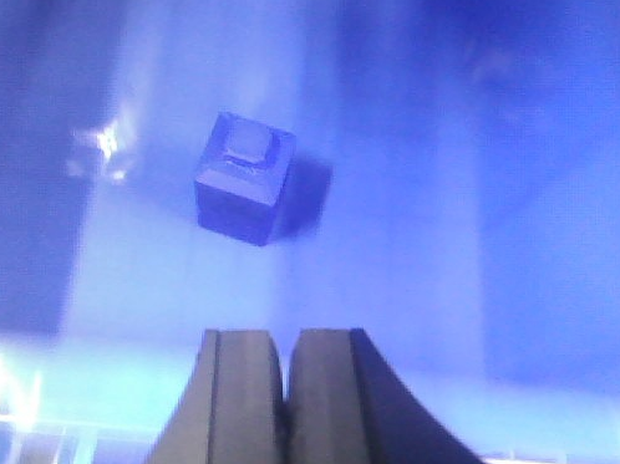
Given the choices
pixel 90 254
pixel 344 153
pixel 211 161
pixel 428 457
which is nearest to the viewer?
pixel 428 457

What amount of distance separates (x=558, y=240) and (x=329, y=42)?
0.736 ft

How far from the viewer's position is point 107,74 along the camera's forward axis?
412mm

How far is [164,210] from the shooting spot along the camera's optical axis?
1.240 ft

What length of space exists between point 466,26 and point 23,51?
0.309 meters

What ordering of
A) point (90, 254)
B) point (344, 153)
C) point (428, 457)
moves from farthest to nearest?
1. point (344, 153)
2. point (90, 254)
3. point (428, 457)

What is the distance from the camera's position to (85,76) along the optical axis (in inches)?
16.02

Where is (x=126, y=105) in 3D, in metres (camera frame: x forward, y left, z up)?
(0.405, 0.122, 0.085)

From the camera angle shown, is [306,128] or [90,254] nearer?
[90,254]

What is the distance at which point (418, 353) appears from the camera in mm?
370

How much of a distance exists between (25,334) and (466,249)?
0.268 m

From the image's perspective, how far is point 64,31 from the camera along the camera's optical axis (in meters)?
0.414

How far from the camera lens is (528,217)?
349mm

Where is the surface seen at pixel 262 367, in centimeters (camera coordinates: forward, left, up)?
(9.5, 0.7, -2.1)

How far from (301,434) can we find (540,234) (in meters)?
0.281

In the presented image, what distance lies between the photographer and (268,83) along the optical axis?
1.407ft

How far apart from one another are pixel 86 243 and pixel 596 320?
27.3 centimetres

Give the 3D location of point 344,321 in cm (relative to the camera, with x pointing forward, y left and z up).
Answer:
(37.0, -2.0, -5.3)

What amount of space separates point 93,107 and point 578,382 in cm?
32.8

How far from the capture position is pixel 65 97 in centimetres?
39.7

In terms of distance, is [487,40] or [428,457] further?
[487,40]

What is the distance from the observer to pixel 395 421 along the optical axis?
0.084 m

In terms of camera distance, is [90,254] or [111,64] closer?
[90,254]
